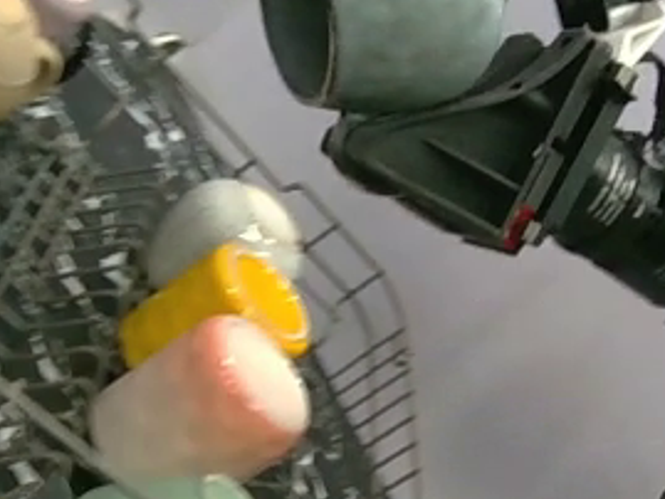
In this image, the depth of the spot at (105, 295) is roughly 634 mm.
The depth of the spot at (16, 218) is 603 mm.
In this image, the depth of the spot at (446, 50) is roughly 390 mm.
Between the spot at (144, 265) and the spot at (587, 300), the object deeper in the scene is the spot at (587, 300).
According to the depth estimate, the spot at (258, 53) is 995 mm from the camera.
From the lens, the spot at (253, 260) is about 614 mm away.
